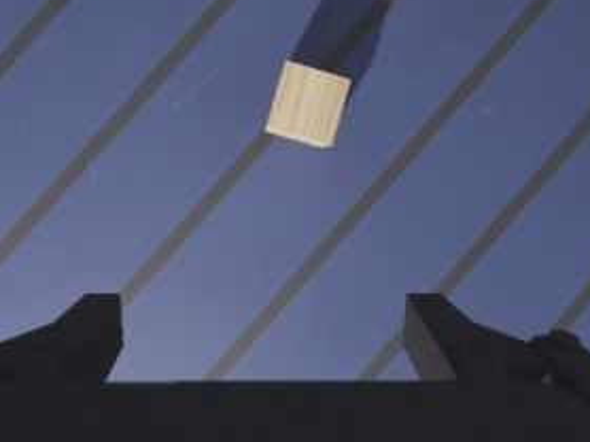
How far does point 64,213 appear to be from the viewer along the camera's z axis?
7.27 inches

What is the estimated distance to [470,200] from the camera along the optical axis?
0.202m

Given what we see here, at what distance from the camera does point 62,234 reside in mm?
186

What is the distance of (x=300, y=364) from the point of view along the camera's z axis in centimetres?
20.3

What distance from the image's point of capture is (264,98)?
187mm

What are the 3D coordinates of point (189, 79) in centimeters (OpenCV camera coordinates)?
(-4.4, -5.9, 18.3)

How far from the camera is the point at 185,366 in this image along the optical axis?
0.650 ft

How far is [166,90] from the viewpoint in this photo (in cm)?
18.2

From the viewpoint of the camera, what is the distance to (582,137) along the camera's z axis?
203 millimetres
